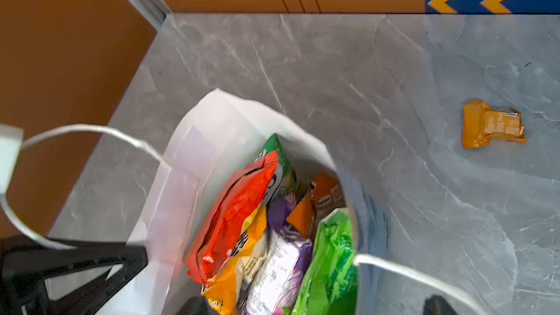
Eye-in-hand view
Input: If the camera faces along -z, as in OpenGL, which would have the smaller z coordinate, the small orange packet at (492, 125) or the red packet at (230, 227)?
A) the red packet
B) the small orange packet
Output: B
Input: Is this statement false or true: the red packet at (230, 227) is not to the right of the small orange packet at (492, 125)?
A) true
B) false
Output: A
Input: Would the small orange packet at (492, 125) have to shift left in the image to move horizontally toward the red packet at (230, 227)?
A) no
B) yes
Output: B
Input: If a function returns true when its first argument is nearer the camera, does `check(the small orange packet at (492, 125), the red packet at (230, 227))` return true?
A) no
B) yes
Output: A
